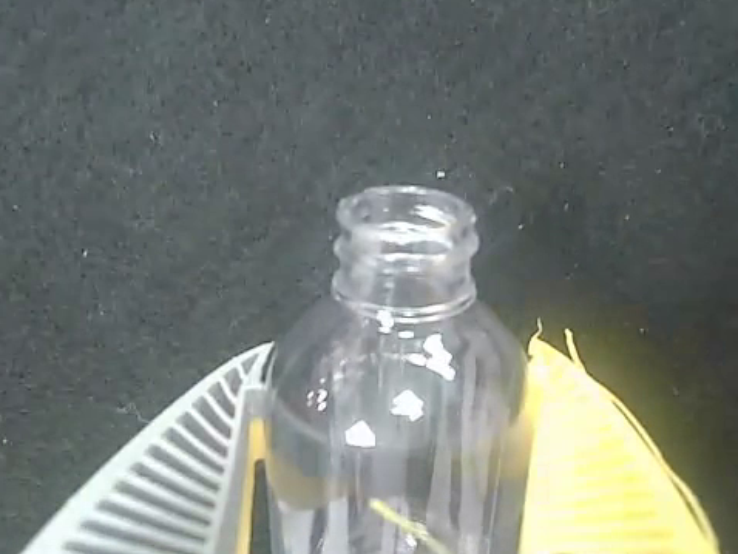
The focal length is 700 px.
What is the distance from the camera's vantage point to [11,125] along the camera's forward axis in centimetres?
17.5

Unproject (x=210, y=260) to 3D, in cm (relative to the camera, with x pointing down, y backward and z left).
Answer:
(-0.4, -17.4, 3.9)

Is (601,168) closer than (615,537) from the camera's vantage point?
No

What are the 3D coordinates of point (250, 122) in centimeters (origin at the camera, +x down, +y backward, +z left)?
(-3.6, -16.5, 2.8)

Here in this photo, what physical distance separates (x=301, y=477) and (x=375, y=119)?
0.085 m

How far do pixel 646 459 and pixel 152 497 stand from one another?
67mm

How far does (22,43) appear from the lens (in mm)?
171

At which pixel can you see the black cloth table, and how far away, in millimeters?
(94,93), 170 millimeters

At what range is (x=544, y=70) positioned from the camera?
0.153 meters

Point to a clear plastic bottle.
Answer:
[402,435]

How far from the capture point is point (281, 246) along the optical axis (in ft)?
0.559

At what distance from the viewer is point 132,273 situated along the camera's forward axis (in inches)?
7.02

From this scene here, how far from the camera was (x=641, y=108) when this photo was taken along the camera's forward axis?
0.151 meters

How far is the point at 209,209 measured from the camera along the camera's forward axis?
0.172m

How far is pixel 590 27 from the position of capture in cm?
15.0

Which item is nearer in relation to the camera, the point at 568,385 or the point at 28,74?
the point at 568,385

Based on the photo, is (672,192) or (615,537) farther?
(672,192)

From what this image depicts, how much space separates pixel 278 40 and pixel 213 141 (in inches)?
1.10

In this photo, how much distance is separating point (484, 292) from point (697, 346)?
0.050m
